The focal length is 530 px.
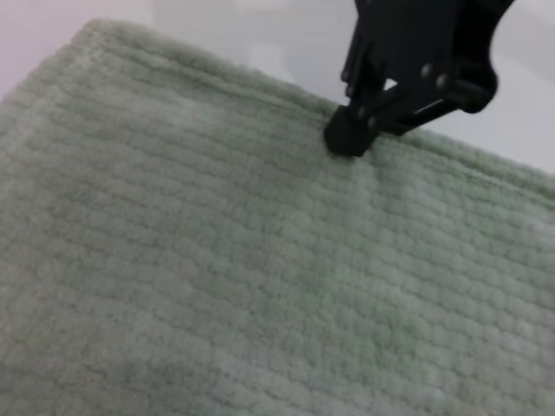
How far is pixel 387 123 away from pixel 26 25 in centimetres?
20.7

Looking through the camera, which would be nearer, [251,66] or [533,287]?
[533,287]

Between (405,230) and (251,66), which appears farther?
(251,66)

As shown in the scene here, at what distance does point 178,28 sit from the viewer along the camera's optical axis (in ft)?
1.01

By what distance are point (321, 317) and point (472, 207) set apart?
0.10m

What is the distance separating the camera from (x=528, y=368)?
0.716 ft

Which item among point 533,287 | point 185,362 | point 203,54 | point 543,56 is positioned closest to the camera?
point 185,362

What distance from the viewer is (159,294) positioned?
0.21m

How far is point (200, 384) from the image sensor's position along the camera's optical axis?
0.649 feet

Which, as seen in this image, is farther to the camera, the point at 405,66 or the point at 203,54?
the point at 203,54

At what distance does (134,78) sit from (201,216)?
3.58 inches

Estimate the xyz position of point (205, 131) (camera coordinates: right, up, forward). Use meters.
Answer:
(-0.033, 0.040, 0.264)

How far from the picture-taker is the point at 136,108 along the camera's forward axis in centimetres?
26.6

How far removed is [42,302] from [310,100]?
0.532 feet

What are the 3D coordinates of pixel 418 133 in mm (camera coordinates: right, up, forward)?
(77, 40, 276)

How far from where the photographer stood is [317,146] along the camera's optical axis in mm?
268

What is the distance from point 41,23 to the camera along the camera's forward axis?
0.29 meters

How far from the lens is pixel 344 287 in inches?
8.93

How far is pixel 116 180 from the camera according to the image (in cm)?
24.2

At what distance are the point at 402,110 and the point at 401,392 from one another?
0.11m

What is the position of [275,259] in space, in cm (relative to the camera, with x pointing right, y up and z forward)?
(0.2, -2.1, 23.0)

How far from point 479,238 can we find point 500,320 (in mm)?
40

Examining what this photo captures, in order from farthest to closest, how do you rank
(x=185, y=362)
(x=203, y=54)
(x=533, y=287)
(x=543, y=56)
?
(x=543, y=56) → (x=203, y=54) → (x=533, y=287) → (x=185, y=362)
